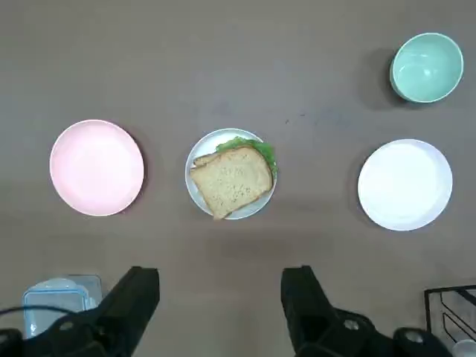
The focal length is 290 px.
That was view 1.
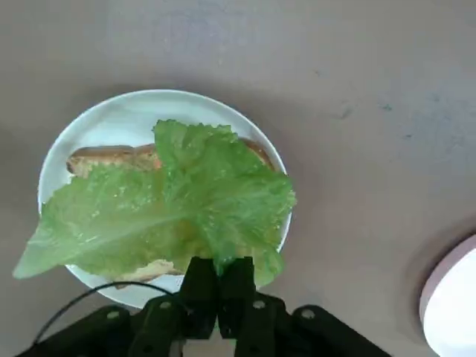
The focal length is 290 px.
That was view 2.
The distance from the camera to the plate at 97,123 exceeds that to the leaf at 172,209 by 53 millimetres.
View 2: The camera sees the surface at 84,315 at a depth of 268 millimetres.
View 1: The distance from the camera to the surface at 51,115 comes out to 606 millimetres.
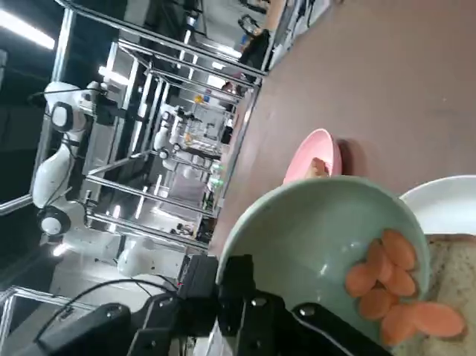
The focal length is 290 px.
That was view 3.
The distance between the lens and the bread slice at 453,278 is 156 millimetres.
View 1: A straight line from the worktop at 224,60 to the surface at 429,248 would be 579 millimetres long.
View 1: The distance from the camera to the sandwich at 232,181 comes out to 534 millimetres.
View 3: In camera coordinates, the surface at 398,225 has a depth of 152 millimetres.
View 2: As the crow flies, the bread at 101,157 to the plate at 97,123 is 24 millimetres.
